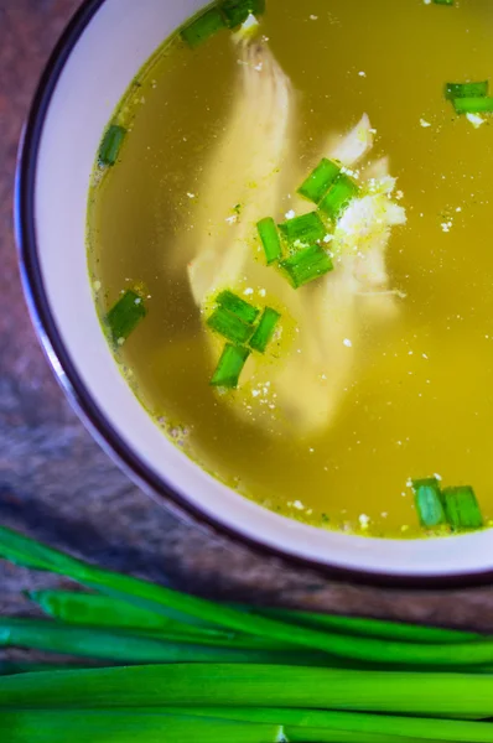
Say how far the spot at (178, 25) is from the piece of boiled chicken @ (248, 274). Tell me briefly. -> 49 mm or so.
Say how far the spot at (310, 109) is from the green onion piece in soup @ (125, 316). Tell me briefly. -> 56 mm or so.
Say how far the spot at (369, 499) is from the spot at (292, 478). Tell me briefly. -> 15 mm or so.
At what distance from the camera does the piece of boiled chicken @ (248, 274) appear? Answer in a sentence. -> The depth is 227 mm.
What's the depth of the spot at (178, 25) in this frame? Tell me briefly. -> Looks like 227 mm.
